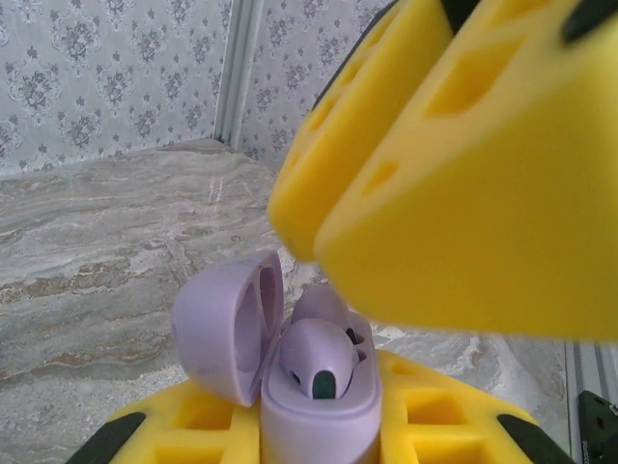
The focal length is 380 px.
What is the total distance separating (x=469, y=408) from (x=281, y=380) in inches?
1.27

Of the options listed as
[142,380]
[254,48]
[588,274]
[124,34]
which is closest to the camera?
[588,274]

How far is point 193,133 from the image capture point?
30.88 inches

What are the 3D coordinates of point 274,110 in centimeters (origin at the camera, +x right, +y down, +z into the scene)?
(-8.1, -25.2, 78.4)

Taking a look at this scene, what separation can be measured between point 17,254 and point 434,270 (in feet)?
1.53

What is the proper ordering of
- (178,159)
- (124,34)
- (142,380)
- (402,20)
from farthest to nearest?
1. (178,159)
2. (124,34)
3. (142,380)
4. (402,20)

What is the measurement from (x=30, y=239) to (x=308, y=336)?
1.515 ft

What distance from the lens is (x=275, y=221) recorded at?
0.08 meters

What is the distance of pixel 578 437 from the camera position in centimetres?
38.8

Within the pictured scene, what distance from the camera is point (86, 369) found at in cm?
30.5

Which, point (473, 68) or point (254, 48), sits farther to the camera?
point (254, 48)

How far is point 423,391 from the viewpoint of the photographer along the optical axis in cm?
6.9

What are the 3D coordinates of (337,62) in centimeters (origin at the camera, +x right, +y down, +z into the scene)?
(4.3, -30.7, 68.2)

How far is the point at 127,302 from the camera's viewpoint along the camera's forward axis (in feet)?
1.23

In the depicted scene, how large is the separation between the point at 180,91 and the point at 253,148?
0.20 metres

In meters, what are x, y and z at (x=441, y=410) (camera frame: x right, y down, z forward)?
(0.023, 0.033, 0.069)

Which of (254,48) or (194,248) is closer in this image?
(194,248)

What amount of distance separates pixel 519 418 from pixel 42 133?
0.65 meters

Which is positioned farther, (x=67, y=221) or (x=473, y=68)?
(x=67, y=221)

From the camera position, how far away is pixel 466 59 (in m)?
0.05

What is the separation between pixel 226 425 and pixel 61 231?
456mm

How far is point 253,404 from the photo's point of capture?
6.4 cm

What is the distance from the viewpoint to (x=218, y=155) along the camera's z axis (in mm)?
727
